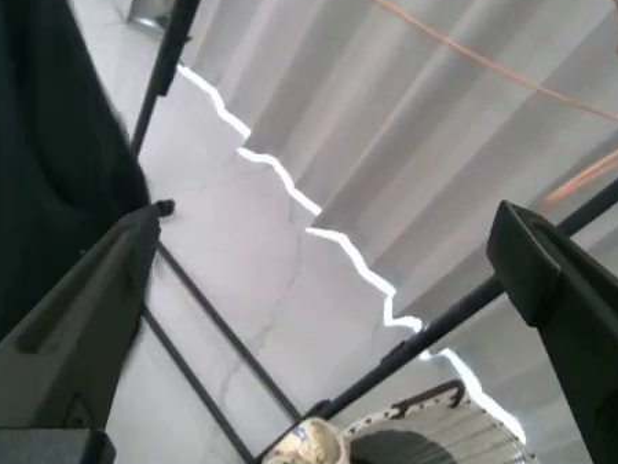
(1) What's the distance from my viewpoint to point 161,4? Use a full sentence.
Solution: The range from the camera to point 161,4 is 185.2 cm.
(2) Camera distance of point 413,452? Use a full sentence.
Solution: In camera coordinates, point 413,452 has a depth of 90.5 cm.
(3) Find the depth of point 475,47. Use a full sentence.
Solution: Point 475,47 lies at roughly 117.6 cm from the camera.
(4) Is point 238,408 farther from the camera than point 253,171, or is it the other way around? Use a full sentence.
Solution: When point 238,408 and point 253,171 are compared by camera distance, the farther is point 253,171.
(5) For this image, determine the depth of point 285,139. Use a full sentence.
Solution: Point 285,139 sits 166.5 cm from the camera.
